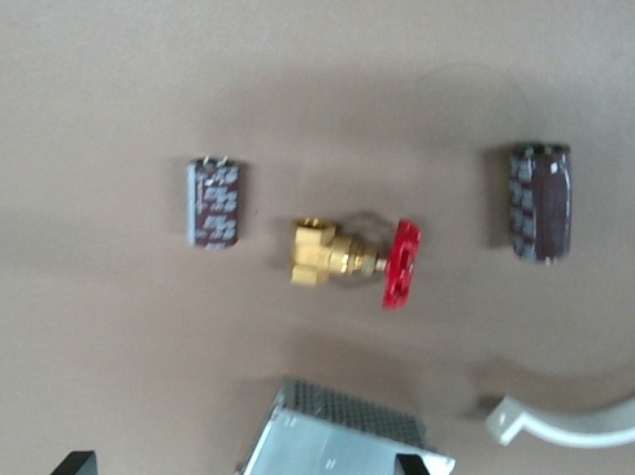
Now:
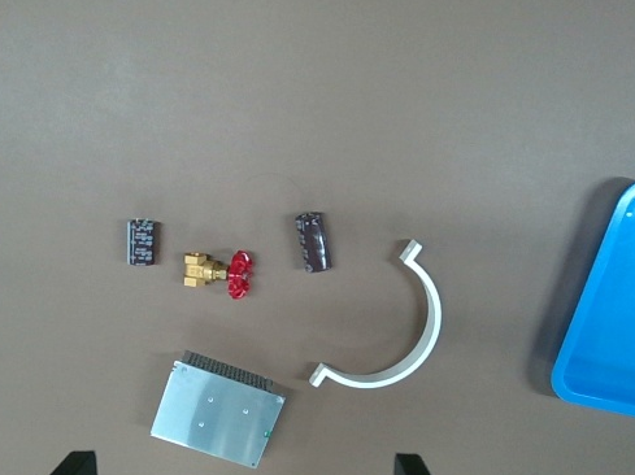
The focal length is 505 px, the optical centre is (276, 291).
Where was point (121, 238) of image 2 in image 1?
[175, 192]
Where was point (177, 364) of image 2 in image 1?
[278, 411]
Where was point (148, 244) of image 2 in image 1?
[229, 209]
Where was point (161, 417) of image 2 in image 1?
out of view
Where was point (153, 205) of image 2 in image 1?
[235, 130]
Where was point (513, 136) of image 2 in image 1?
out of view
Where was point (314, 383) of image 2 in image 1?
[502, 437]
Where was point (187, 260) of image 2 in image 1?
[301, 236]
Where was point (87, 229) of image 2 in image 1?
[113, 175]
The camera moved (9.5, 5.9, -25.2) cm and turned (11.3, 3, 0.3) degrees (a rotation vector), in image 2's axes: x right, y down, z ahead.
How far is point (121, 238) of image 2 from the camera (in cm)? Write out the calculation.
Same point in image 1: (175, 192)
Lens distortion: small
Without the rotation = (175, 192) rotated by (-11.3, -3, -0.3) degrees = (149, 293)
Disparity in y = 293 - 238 = 55 px
Pixels from centre = 293 - 291 = 2 px
Depth = (focal length * move down - pixels from centre * move ahead) / disparity = (505 * 5.9 - 2 * (-25.2)) / 55 = (2979.5 - (-50.4)) / 55 = 3029.9 / 55 = 55.1 cm
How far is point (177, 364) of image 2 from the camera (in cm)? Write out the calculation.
Same point in image 1: (278, 411)
Lens distortion: small
Without the rotation = (278, 411) rotated by (-11.3, -3, -0.3) degrees = (252, 523)
Disparity in y = 523 - 364 = 159 px
Pixels from centre = 523 - 291 = 232 px
Depth = (focal length * move down - pixels from centre * move ahead) / disparity = (505 * 5.9 - 232 * (-25.2)) / 159 = (2979.5 - (-5846.4)) / 159 = 8825.9 / 159 = 55.5 cm
